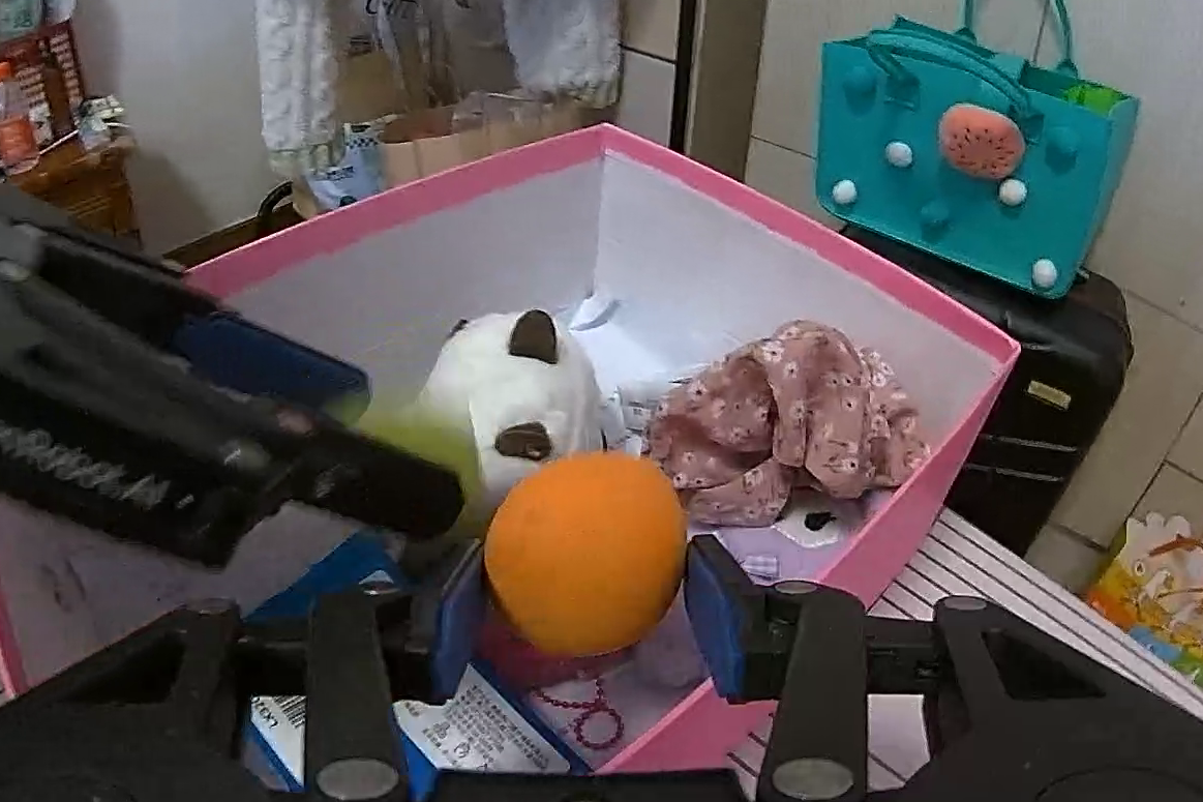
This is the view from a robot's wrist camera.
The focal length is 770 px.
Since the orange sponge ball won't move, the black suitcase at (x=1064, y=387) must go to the left in the image to meet it.
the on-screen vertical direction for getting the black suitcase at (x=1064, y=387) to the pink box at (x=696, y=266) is up
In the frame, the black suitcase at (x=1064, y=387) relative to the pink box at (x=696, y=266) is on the right.
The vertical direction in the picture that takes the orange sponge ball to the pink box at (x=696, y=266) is up.
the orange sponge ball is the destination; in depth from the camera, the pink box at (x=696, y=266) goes closer
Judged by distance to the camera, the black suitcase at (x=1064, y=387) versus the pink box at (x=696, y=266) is farther.
